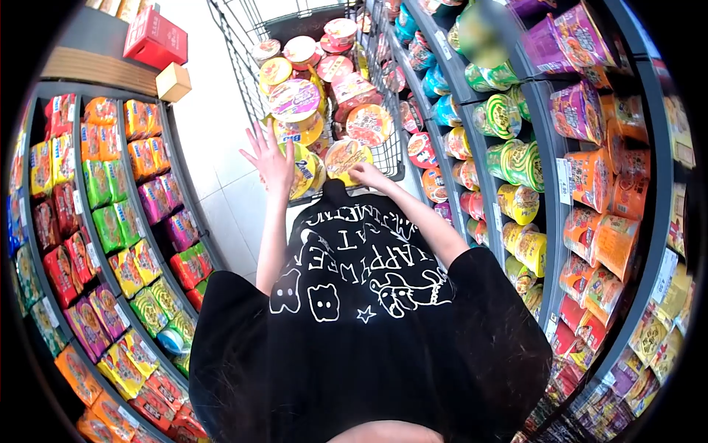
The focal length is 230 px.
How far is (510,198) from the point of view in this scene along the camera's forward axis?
1.852 feet

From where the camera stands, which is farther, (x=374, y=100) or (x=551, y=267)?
(x=374, y=100)

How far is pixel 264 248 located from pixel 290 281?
0.642ft

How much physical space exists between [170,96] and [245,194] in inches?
38.11

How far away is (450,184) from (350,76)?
2.023ft

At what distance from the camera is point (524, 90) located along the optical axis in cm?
30.5

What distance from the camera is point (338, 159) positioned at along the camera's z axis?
62.1cm

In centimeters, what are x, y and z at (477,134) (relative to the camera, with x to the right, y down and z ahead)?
(37.2, -27.0, 58.3)

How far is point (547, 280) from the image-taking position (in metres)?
0.423

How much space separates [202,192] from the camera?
1246 millimetres

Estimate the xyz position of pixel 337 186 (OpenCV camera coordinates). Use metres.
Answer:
(-0.042, -0.084, 0.513)

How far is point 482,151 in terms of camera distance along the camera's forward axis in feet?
1.963

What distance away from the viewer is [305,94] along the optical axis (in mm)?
502

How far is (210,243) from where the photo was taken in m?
1.280

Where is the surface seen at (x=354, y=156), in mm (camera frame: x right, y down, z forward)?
(-2, -188, 621)

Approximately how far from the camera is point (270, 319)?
8.02 inches

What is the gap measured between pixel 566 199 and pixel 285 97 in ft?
2.321

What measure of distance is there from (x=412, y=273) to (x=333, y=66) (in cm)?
65.2

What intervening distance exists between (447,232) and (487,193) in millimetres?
389
